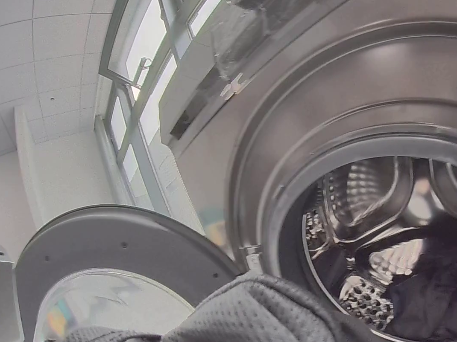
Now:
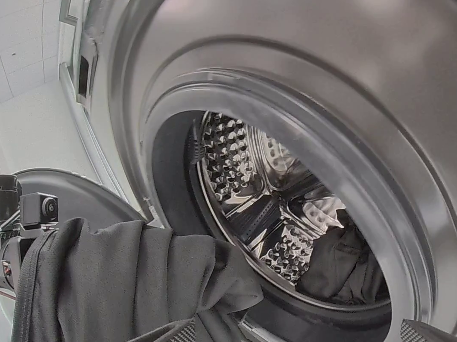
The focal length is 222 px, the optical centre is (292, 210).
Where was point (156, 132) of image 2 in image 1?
[320, 175]
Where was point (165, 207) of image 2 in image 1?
[280, 254]
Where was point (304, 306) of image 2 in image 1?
out of view
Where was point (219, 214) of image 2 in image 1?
[313, 264]
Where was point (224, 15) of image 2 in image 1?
[452, 86]
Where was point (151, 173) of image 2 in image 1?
[282, 217]
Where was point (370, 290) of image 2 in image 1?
out of view
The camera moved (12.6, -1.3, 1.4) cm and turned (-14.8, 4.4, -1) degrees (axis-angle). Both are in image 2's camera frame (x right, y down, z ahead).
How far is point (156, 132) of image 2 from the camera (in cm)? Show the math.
Same point in image 1: (320, 175)
Lens distortion: too large to triangulate
Depth: about 16.5 cm
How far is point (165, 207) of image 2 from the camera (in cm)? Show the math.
Same point in image 1: (280, 254)
Lens distortion: too large to triangulate
Depth: about 26.3 cm
